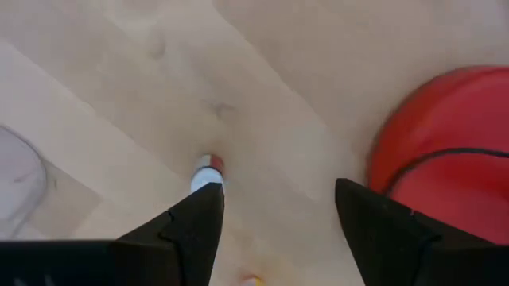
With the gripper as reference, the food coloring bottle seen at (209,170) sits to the left.
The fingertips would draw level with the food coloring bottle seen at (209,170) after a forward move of four centimetres.
